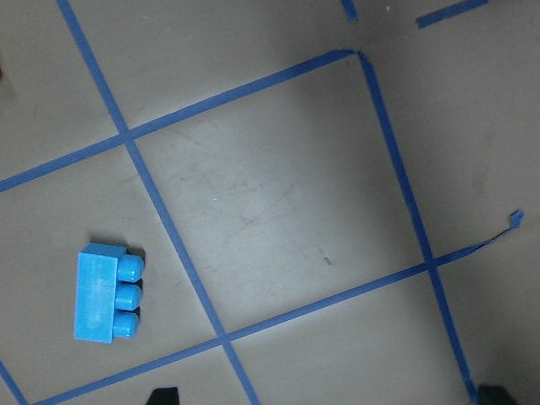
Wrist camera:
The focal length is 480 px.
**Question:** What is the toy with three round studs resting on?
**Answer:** It is resting on a flat grey surface marked with lines.

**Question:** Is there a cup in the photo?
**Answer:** No, there isn't one.

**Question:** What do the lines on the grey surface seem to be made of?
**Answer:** Blue adhesive tape

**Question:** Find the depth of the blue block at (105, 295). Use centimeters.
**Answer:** 45.1 cm.

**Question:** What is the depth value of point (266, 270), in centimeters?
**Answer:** 49.0 cm.

